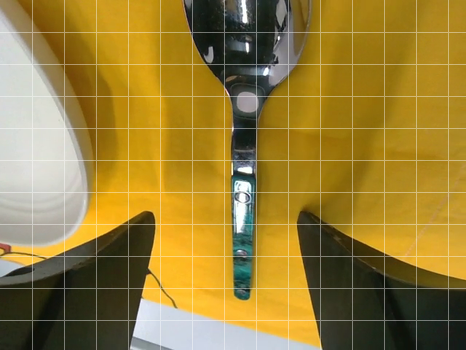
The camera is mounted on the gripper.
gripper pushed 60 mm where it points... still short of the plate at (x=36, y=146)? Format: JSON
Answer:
{"estimate": false}
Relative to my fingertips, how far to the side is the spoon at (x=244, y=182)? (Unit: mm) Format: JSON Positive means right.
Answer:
{"right_mm": 9}
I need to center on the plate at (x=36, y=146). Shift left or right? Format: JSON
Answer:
{"estimate": "left"}
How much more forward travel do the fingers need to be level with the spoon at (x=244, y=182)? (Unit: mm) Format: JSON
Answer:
{"estimate_mm": 6}
